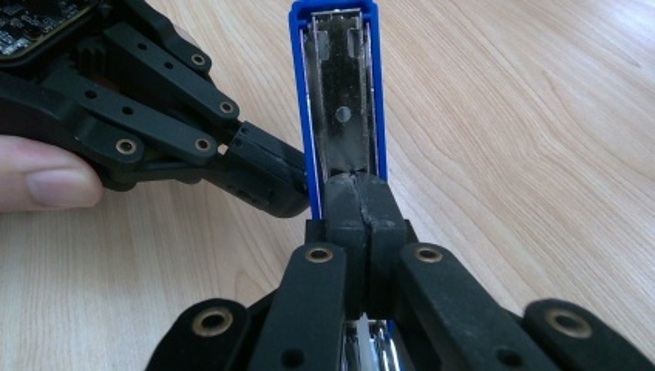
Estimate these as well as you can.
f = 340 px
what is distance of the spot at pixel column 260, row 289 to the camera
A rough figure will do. roughly 16 centimetres
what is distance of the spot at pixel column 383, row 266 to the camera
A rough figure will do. roughly 8 centimetres
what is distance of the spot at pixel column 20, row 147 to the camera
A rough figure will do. roughly 9 centimetres
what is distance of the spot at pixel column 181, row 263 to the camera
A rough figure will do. roughly 17 centimetres
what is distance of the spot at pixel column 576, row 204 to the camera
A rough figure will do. roughly 17 centimetres
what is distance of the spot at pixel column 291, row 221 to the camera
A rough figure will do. roughly 18 centimetres
